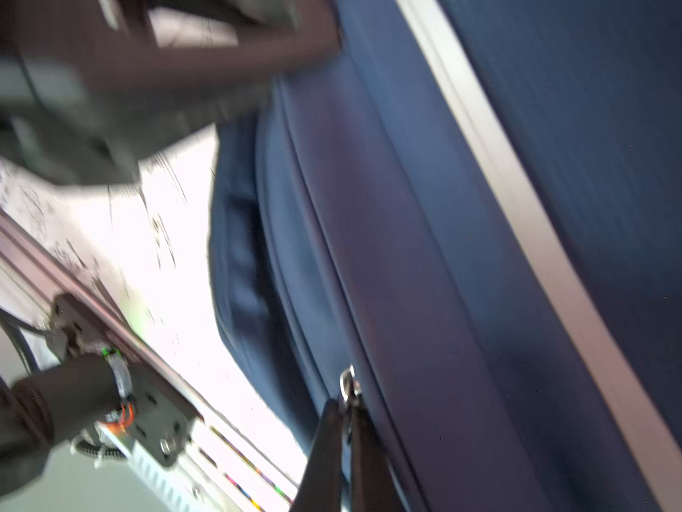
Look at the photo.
- closer to camera: the spot at x=273, y=56 or the spot at x=229, y=461? Answer in a sentence.
- Of the spot at x=229, y=461 and the spot at x=273, y=56, the one nearer the lens is the spot at x=273, y=56.
- I want to know how far the spot at x=380, y=418 is from the camera. (Unit: metres) Answer in a sentence.
- The camera is separated from the spot at x=380, y=418 by 0.080 m.
- How far off is the spot at x=17, y=301 from whoever took this picture? (Unit: metres) Answer in a sentence.
- The spot at x=17, y=301 appears at a camera distance of 0.348 m.
- Depth reading at the spot at x=357, y=42? (Unit: metres) Answer in a sentence.
- Along the camera's viewing axis, the spot at x=357, y=42 is 0.084 m out.
- Which has the lower depth value, the spot at x=155, y=118 or the spot at x=96, y=376? Answer in a sentence.
- The spot at x=155, y=118 and the spot at x=96, y=376 differ in depth, and the closer of them is the spot at x=155, y=118.
